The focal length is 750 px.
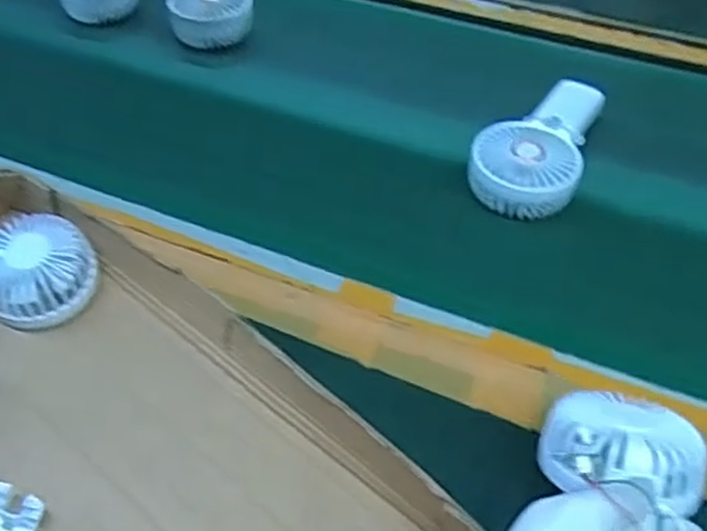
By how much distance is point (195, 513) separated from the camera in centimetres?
48.0

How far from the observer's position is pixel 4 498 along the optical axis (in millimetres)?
462

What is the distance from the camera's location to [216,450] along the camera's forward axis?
50.3 cm

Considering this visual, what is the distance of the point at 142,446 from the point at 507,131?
0.394 meters

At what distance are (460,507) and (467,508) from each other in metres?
0.012

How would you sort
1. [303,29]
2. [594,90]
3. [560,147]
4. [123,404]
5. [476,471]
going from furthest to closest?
[303,29] > [594,90] > [560,147] > [123,404] > [476,471]

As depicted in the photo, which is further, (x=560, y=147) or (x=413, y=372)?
(x=560, y=147)

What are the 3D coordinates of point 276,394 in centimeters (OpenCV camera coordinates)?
(-5.4, 9.0, 52.1)

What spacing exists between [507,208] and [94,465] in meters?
0.383

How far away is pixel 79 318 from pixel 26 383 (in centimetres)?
6.4

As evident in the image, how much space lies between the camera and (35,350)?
544mm

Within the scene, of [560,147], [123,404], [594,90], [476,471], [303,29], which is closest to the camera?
[476,471]

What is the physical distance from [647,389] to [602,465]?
0.115 m

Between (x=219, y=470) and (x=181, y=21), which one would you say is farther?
(x=181, y=21)

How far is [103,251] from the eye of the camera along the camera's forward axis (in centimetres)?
58.1

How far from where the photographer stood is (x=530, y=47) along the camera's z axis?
30.02 inches

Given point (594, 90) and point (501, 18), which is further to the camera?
point (501, 18)

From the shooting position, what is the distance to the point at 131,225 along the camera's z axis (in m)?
0.586

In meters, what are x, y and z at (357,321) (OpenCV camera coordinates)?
(0.002, 0.042, 0.567)

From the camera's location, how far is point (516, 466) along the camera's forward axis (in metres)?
0.479

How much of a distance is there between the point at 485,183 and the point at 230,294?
0.786 ft

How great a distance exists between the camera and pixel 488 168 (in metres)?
0.646

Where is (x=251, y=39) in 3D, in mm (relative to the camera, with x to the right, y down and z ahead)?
(-114, -250, 828)
